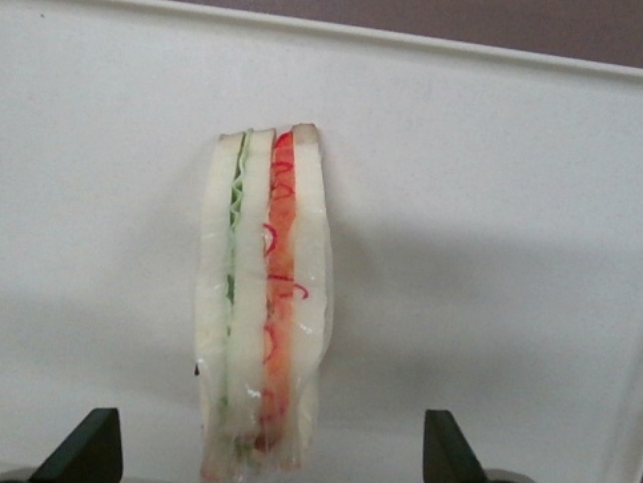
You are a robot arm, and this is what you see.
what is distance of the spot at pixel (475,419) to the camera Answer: 27.5 centimetres
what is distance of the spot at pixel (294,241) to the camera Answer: 19.7 centimetres
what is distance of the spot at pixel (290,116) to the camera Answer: 24.2 centimetres
